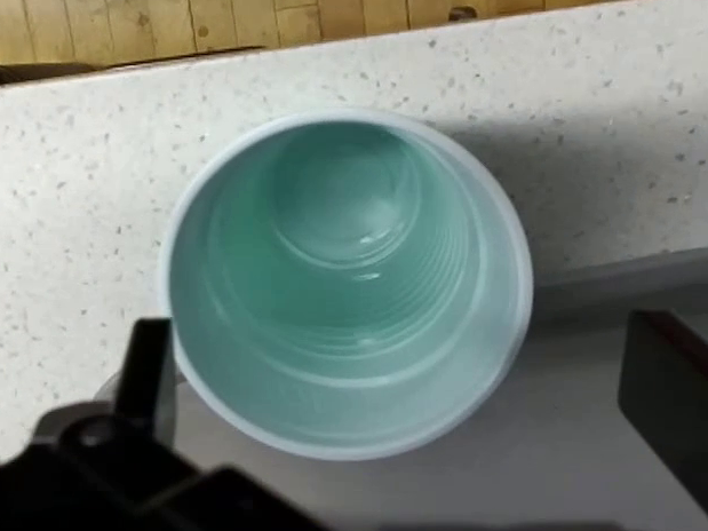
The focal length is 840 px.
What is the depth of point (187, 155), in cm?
32.5
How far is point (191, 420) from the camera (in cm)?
35.2
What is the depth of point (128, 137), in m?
0.33
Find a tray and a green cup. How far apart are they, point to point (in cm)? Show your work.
Tray: at (547, 464), depth ~ 33.8 cm
Green cup: at (349, 277), depth ~ 30.9 cm
Difference across the image ~ 11.3 cm
Depth difference = 33.8 - 30.9 = 2.9 cm
Straight-line distance = sqrt(difference across the image**2 + depth difference**2) = sqrt(11.3**2 + 2.9**2) = 11.7 cm
